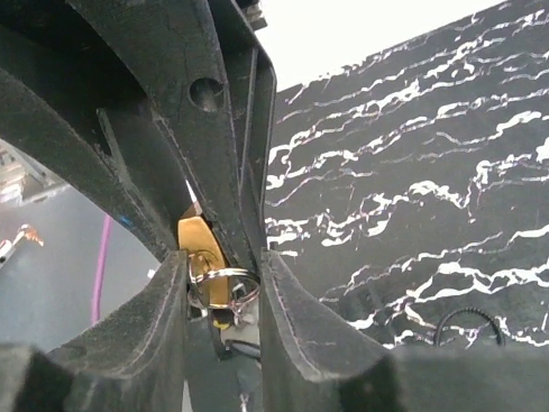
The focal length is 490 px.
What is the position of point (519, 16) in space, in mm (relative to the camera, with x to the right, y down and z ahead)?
(340, -266, 704)

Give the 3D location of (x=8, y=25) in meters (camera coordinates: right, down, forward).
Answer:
(-0.058, -0.039, 0.099)

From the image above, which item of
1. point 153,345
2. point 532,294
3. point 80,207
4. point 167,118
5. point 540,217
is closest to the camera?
point 153,345

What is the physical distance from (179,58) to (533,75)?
0.657 metres

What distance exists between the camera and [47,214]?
2.376ft

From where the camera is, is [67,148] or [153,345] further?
[67,148]

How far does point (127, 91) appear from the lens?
5.62 inches

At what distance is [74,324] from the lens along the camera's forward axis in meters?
0.607

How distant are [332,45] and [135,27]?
2.316 ft

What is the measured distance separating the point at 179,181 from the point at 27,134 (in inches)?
2.15

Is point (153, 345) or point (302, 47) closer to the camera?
point (153, 345)

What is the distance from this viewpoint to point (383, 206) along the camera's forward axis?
59.5 cm

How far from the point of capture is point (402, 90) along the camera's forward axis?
2.243 feet

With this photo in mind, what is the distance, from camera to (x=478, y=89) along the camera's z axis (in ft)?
2.143

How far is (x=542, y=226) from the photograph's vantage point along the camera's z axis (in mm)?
537

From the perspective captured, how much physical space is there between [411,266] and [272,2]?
0.400 meters

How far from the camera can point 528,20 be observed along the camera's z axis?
697mm

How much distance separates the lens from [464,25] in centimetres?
72.3

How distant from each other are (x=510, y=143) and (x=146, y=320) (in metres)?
0.601

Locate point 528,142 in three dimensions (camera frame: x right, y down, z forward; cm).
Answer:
(29.5, -7.5, 59.4)

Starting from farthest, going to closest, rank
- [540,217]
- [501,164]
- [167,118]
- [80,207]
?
[80,207] > [501,164] > [540,217] > [167,118]

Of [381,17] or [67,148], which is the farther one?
[381,17]

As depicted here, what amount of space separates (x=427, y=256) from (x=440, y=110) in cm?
21.3
